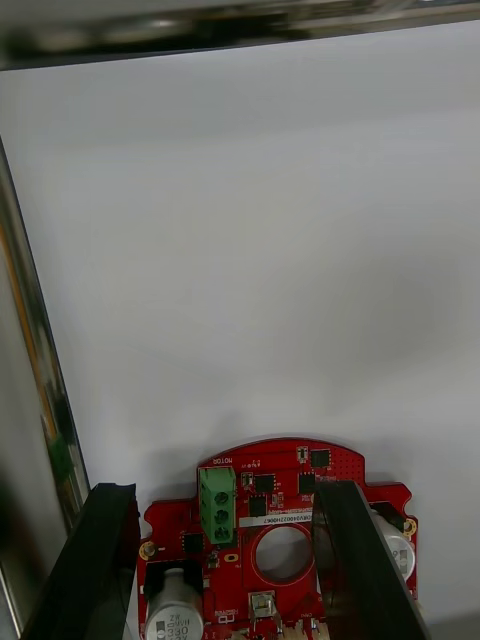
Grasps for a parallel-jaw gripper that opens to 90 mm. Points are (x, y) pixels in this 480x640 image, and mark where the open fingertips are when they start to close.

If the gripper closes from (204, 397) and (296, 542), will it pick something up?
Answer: No

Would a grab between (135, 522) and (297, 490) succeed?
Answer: Yes

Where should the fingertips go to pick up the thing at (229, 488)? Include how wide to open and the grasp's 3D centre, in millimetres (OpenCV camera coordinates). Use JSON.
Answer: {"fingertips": [[161, 498], [270, 492]], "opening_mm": 33, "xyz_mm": [-4, 56, 117]}

